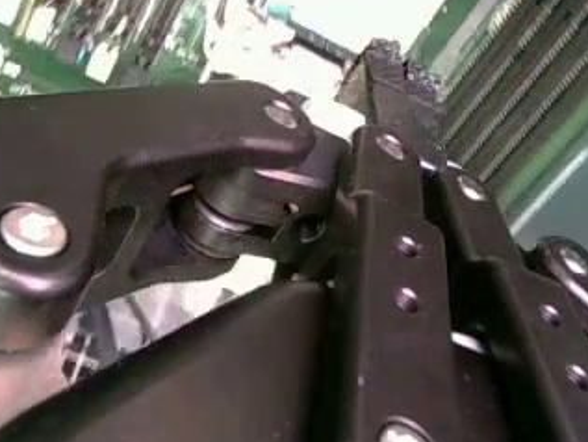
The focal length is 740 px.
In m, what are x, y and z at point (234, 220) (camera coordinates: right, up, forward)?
(-0.009, 0.000, 0.110)

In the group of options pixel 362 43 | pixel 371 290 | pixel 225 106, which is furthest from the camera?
pixel 362 43

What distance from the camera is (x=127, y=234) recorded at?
100mm

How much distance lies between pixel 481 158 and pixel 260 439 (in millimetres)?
196

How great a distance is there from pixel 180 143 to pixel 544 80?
6.55 inches

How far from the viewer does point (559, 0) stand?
21.1 cm

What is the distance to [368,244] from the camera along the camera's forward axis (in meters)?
0.089

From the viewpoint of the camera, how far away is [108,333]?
252 millimetres

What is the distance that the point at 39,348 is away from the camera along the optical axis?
7.4 cm

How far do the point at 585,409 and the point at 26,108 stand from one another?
0.232 ft

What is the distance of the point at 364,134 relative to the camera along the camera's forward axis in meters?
0.120

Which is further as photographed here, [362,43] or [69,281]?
[362,43]

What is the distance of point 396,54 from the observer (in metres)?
0.159

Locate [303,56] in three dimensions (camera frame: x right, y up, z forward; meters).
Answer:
(0.003, 0.051, 0.225)

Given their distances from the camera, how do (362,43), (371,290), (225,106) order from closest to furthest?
(371,290) → (225,106) → (362,43)

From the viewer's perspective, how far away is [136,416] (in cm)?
6.3

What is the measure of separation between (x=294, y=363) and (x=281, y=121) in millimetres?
45

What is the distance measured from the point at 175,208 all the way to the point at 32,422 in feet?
0.176

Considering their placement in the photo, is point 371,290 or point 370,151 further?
point 370,151

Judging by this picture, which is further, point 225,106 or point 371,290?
point 225,106

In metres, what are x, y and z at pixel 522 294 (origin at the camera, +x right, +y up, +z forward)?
(0.030, -0.009, 0.096)

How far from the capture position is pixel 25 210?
0.238 feet

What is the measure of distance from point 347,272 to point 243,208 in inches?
1.10
